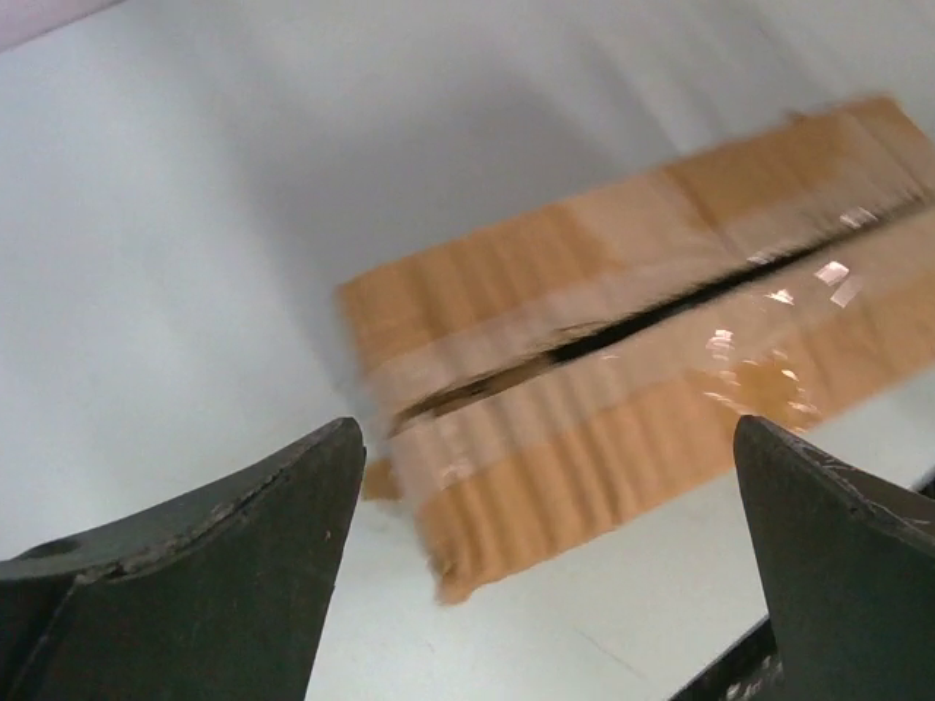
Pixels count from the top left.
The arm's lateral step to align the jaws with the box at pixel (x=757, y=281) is 3.6 inches to the right.
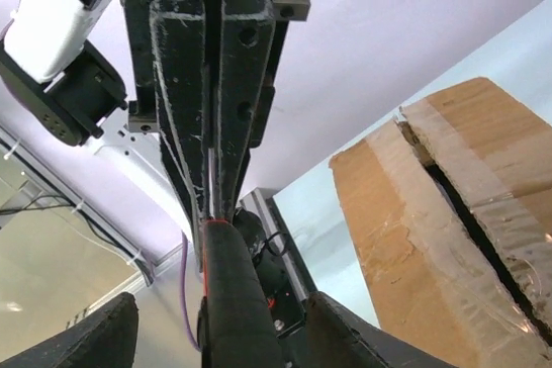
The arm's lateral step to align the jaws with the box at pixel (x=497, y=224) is 5.7 inches to the right.
